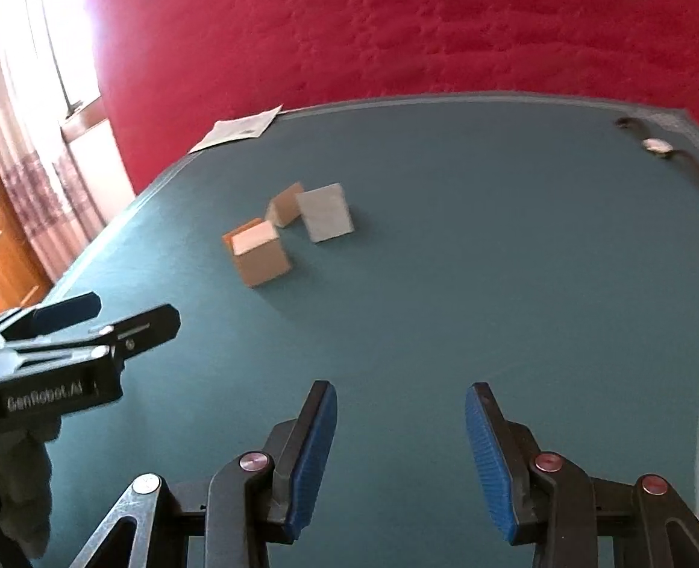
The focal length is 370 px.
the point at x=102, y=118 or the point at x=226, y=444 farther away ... The point at x=102, y=118
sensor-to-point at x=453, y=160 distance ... 31.4 centimeters
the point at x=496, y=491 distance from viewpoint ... 7.0 centimeters
